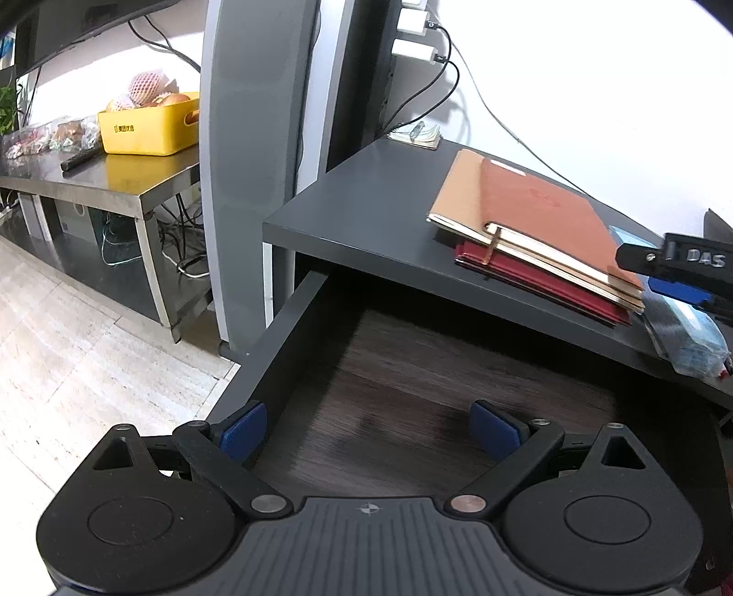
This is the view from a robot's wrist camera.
Which sits in front relative to the camera, the steel table near (114, 183) or the drawer near (412, 390)?
drawer

What's the distance from my viewpoint to the small notepad near (419, 135)? Answer in mm. No need to be exact. Leave out the unit.
497

For this image, is the camera closer to the spot at pixel (79, 302) or not, when compared with the tall grey panel near (252, 137)?
No

What depth would a depth sensor at the camera report for the spot at pixel (462, 344)? Answer in mm. No need to be exact. Leave out the unit.
385

Work out how far the spot at pixel (484, 40) is from the camera's viewpoint. Answer in mm. No need to be exact. Leave out the unit.
429

how far is it the tall grey panel near (252, 137) to the spot at pixel (79, 302)
Answer in mm. No need to be exact. Leave out the unit.
992

How far is the steel table near (114, 183) from the drawer near (412, 390)? Answer in mm. No need to be exact. Leave out the unit.
644

